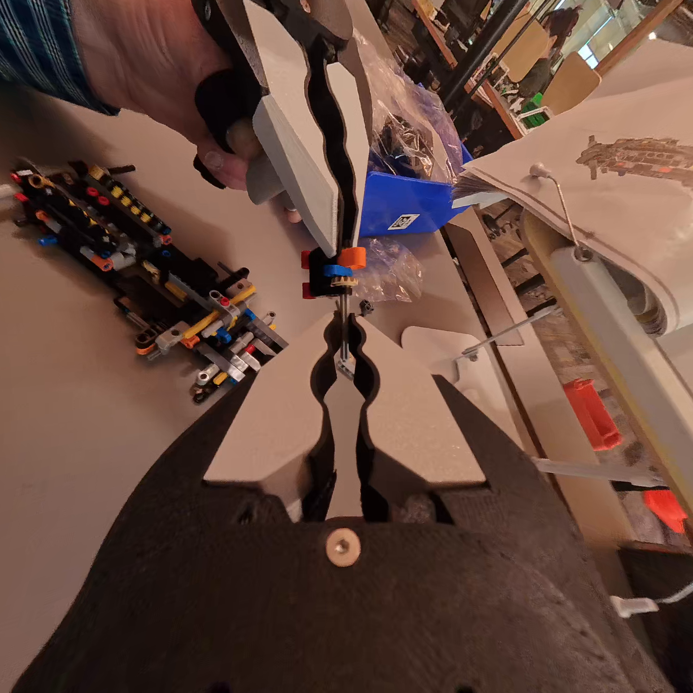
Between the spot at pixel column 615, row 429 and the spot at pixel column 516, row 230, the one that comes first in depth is the spot at pixel column 615, row 429.
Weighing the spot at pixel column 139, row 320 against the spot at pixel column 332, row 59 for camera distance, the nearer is the spot at pixel column 332, row 59.
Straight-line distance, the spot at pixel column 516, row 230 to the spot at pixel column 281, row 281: 3743 millimeters.
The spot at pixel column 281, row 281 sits 282 millimeters from the camera.
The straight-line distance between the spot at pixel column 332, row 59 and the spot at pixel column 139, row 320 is 185 millimeters.
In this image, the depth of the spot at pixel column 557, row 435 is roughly 440 millimeters.
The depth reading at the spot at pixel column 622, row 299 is 193 millimeters.
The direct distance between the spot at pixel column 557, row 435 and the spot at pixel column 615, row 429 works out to 1943 millimeters.
